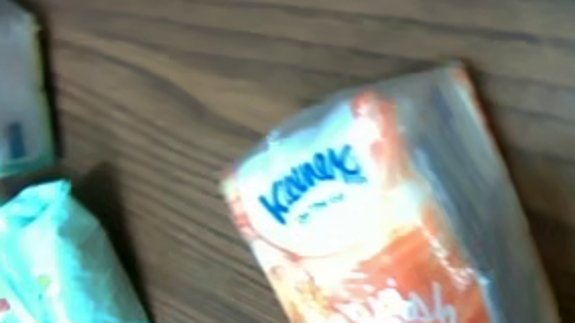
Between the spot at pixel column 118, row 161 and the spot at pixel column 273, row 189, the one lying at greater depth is the spot at pixel column 118, row 161.
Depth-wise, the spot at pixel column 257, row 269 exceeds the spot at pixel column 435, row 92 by 7 cm.
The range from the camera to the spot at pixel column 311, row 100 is 16 cm.
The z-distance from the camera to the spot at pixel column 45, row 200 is 21 cm.
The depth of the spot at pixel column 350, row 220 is 12 cm.
